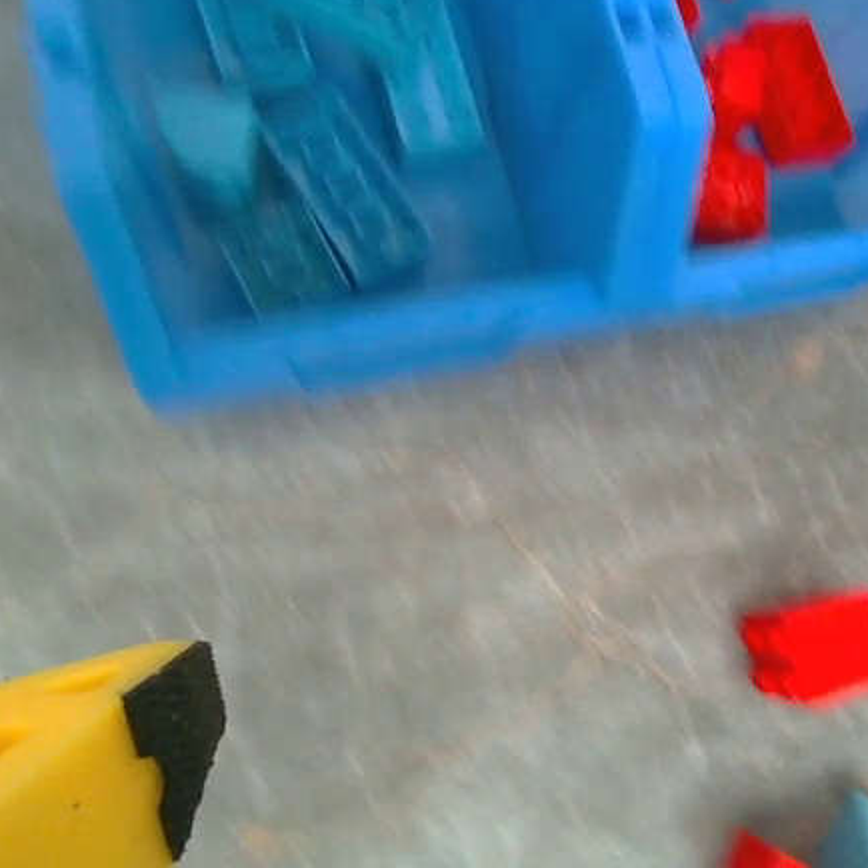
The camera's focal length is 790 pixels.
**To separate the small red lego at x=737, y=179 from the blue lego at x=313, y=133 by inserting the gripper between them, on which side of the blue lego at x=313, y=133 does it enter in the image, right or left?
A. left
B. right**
B

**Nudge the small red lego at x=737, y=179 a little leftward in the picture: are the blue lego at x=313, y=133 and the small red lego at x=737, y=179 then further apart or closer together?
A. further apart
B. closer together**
B

